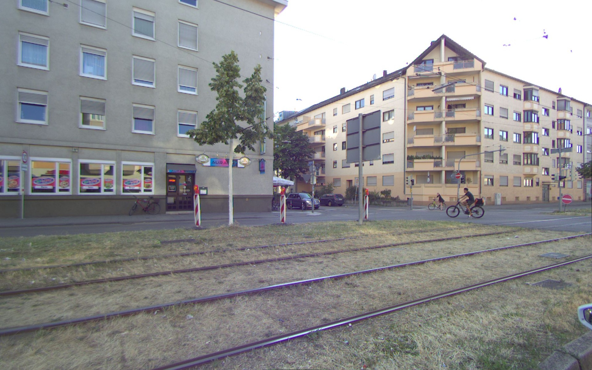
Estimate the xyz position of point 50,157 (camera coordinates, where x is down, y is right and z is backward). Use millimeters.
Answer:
(-1506, -12900, -15811)

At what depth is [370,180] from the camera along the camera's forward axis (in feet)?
140

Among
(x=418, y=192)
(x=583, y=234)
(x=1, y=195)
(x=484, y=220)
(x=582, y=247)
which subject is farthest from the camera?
(x=418, y=192)

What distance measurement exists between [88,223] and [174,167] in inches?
235

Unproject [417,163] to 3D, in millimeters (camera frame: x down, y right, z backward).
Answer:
(-2666, 13987, -35789)

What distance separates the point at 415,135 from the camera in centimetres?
3579

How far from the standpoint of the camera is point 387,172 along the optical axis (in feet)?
132

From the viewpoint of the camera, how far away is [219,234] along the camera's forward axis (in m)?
8.68

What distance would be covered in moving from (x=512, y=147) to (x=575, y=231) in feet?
118

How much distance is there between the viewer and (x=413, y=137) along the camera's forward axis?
35.9 metres

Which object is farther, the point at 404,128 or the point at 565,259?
the point at 404,128

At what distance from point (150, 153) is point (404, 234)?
15403 millimetres

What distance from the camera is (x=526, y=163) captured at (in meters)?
40.7

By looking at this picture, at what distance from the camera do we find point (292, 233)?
9033 mm

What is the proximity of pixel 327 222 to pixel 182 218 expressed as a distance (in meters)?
8.15

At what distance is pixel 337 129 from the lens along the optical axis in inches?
1933

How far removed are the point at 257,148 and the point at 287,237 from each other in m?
14.0

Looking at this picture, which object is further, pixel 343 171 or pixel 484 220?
pixel 343 171

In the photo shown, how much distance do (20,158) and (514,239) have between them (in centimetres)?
2076

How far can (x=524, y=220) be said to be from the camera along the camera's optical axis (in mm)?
13809

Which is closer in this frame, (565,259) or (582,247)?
(565,259)

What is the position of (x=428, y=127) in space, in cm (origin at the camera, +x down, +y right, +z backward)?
(-712, 1611, -3762)

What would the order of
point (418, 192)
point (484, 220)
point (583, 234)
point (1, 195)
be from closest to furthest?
point (583, 234) → point (484, 220) → point (1, 195) → point (418, 192)
